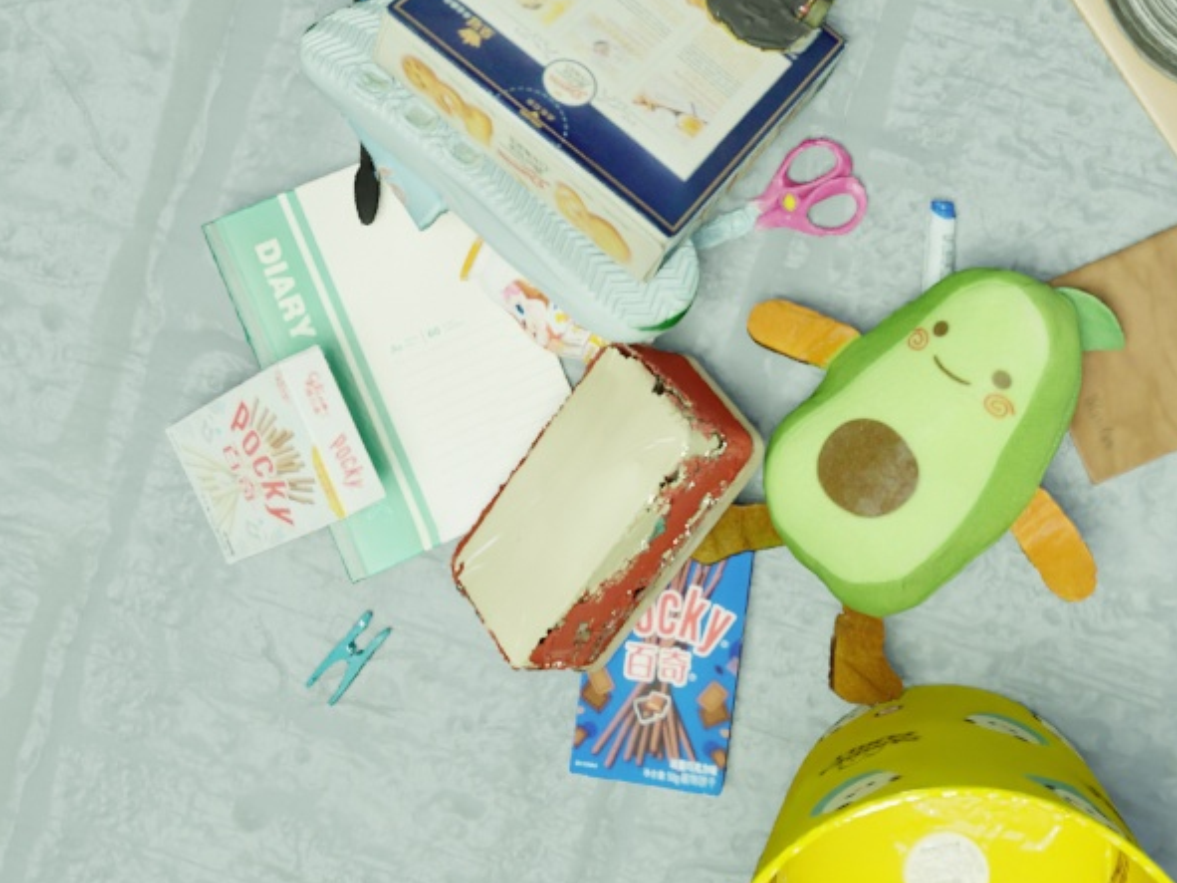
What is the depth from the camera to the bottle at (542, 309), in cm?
97.7
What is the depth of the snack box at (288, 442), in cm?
96.2
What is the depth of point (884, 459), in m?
0.894
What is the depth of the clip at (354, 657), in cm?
101.6
